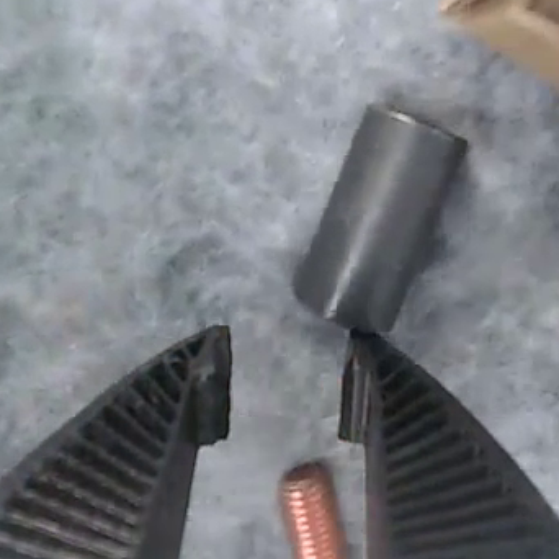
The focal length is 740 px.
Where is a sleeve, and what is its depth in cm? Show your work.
Location: (381, 218)
Edges: (336, 322), (424, 118)
Size in the image = √((424 - 336)² + (322 - 118)²) = 222 px
True size ≈ 3.9 cm
Distance = focal length × true size / size in the image = 740 × 3.9 / 222 = 13.0 cm
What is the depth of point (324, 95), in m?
0.135
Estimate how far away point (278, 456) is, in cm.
15.0
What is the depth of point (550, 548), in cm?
8.3
